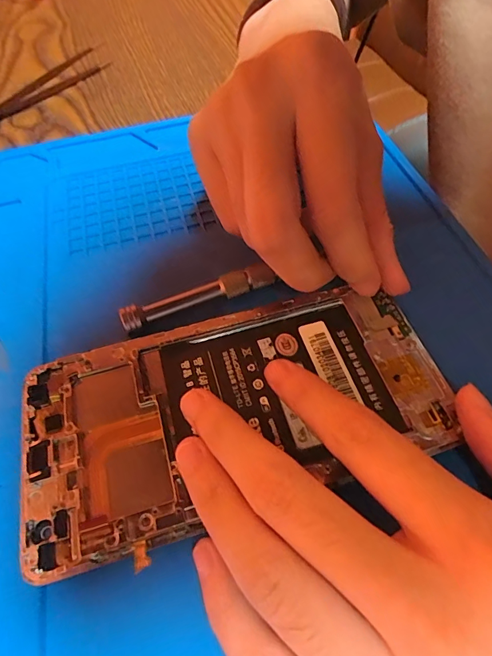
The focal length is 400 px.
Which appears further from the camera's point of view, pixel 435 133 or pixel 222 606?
pixel 435 133

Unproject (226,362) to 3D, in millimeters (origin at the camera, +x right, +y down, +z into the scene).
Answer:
(-7, 12, 146)

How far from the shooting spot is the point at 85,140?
0.235 meters

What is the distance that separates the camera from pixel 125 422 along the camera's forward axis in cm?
13.4

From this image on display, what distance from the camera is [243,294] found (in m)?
0.164

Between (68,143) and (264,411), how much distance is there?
20.1 centimetres

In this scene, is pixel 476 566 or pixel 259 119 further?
pixel 259 119

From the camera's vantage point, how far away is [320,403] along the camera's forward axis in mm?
117

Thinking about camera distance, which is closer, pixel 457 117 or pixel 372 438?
pixel 372 438

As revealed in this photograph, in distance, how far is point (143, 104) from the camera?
26.1 centimetres

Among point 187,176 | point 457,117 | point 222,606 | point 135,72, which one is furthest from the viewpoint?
point 135,72

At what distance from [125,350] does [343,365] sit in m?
0.079

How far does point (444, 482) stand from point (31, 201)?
0.724 feet

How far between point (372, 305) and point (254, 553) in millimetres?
100

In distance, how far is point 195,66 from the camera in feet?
0.931

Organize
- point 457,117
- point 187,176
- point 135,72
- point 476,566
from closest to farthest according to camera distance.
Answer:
point 476,566
point 187,176
point 457,117
point 135,72

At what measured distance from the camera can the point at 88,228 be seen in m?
0.196

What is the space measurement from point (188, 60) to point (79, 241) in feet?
0.611

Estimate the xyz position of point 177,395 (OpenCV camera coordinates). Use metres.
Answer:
(-0.024, 0.023, 0.139)

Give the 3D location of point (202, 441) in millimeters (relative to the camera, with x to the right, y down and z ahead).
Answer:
(-13, 34, 121)

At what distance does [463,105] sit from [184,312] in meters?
0.213

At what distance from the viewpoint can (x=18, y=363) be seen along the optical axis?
154 millimetres

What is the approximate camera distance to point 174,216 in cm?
19.8
